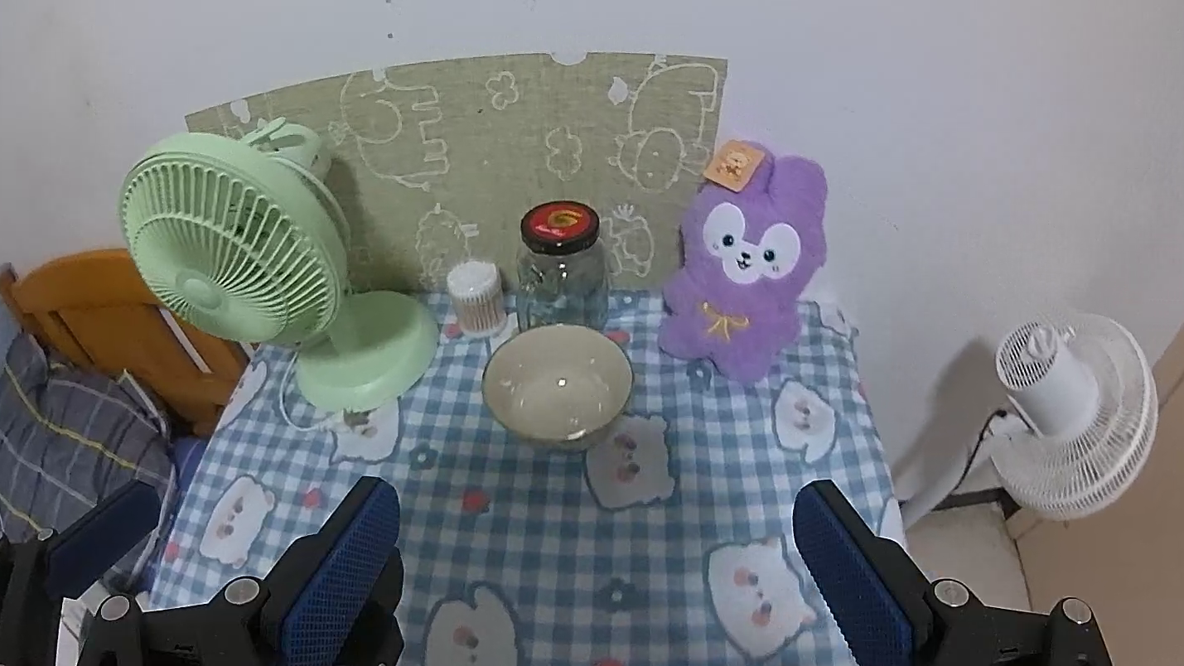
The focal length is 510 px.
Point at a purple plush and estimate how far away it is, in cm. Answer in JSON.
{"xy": [739, 288], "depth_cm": 44.3}
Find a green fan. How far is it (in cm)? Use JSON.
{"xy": [269, 288], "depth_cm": 30.5}
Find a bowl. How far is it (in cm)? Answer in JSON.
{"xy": [558, 387], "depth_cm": 46.4}
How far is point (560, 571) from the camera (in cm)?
37.5
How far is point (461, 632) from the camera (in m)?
0.34
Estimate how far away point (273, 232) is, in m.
0.28
